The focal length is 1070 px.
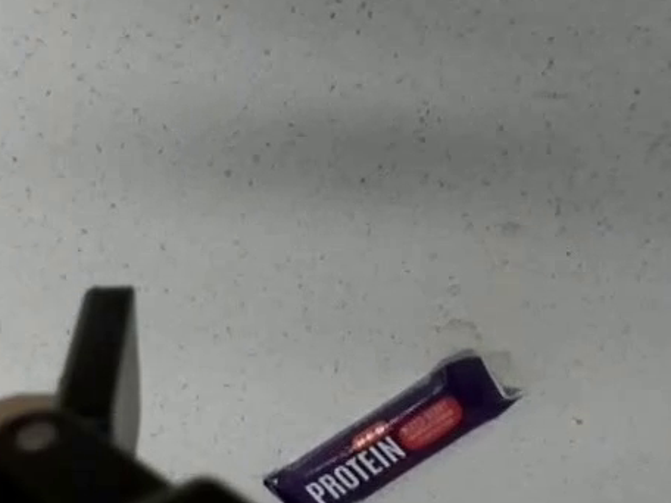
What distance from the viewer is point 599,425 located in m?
0.618

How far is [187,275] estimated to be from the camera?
53.1cm

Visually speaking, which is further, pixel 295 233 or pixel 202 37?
pixel 295 233

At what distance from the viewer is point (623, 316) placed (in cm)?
58.2

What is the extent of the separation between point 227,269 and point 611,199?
0.192 metres

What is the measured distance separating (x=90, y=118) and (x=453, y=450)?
10.98 inches

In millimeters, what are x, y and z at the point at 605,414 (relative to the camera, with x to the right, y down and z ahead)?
(146, 89, 614)

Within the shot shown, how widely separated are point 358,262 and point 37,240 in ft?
0.521

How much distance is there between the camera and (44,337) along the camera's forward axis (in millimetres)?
538

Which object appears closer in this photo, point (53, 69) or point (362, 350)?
point (53, 69)

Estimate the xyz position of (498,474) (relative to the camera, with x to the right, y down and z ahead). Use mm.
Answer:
(90, 125, 626)

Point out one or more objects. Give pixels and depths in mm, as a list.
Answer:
- bar (393, 441): 582 mm

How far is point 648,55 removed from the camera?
50.8 cm

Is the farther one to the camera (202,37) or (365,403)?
(365,403)

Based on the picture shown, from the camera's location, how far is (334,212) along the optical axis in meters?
0.525

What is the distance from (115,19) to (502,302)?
24.5 cm

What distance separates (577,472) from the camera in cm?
63.4

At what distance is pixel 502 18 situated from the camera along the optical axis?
487mm
